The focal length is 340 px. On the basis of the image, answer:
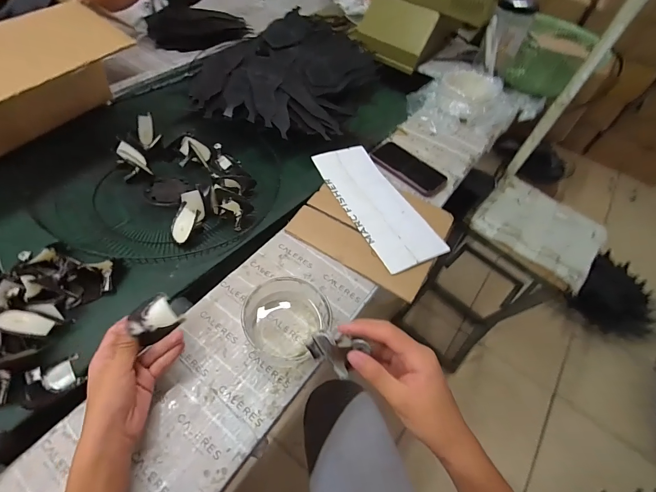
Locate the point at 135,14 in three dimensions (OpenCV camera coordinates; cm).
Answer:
(-55.3, -66.3, 93.1)

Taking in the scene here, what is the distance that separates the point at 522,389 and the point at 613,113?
178.8 centimetres

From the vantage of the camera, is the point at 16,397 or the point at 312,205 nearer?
the point at 16,397

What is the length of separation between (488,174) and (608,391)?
3.573ft

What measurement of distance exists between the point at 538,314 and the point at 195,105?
1.659 meters

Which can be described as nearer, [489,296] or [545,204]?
[545,204]

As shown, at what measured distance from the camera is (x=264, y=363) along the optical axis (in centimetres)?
47.2

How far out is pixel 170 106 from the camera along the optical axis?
2.895ft

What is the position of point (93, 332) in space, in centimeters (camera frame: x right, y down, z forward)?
(-33.5, 12.3, 47.1)

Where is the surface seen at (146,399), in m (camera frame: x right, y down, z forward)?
(-0.214, 0.180, 0.395)

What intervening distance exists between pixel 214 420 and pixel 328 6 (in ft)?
4.408

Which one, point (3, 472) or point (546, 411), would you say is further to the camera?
point (546, 411)

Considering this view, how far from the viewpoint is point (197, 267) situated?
570mm

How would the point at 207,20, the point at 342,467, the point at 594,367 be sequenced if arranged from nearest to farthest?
the point at 342,467 < the point at 207,20 < the point at 594,367

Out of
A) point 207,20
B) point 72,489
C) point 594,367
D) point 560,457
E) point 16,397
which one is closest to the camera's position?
point 72,489

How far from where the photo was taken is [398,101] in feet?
3.612

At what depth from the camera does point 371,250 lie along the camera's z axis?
1.973ft

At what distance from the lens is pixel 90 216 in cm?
58.0

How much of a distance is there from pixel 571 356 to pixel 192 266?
5.212ft

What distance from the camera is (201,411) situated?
427mm

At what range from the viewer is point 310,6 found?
3.993ft

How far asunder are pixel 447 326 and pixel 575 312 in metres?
0.572

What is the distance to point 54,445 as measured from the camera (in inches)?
15.09
